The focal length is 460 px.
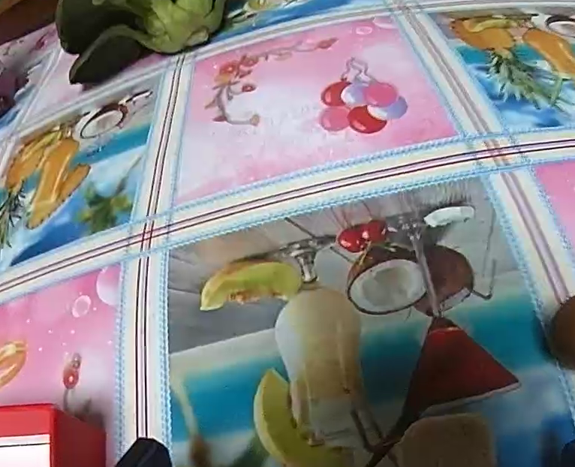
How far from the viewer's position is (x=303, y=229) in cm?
16.4

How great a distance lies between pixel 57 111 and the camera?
0.29m

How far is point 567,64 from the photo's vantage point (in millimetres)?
195

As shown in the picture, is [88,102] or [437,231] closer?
[437,231]

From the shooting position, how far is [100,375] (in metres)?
0.15

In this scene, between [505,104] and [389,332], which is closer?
[389,332]

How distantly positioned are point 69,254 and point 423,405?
16.1 centimetres

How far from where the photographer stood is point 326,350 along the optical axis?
134mm

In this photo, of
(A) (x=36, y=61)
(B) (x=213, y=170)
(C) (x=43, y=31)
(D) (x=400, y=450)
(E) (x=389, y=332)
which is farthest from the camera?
(C) (x=43, y=31)

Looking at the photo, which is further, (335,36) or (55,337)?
(335,36)

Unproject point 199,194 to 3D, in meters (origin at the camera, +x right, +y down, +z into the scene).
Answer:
(-0.037, -0.017, 0.191)

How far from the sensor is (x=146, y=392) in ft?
0.46

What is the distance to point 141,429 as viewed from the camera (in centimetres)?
13.4

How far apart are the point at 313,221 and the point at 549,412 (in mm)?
101

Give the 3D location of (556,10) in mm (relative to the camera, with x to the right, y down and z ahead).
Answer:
(161, -151, 234)

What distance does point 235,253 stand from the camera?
16.6 centimetres

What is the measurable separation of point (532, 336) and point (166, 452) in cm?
10.8

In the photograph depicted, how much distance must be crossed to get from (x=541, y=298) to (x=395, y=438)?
63 mm

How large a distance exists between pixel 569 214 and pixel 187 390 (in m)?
0.14

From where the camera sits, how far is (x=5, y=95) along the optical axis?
337 mm

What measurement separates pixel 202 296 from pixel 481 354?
3.70 inches

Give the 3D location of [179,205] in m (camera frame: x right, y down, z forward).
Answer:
(-0.045, -0.013, 0.189)

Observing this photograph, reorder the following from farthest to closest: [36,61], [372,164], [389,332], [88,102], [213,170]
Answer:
[36,61] > [88,102] > [213,170] > [372,164] > [389,332]
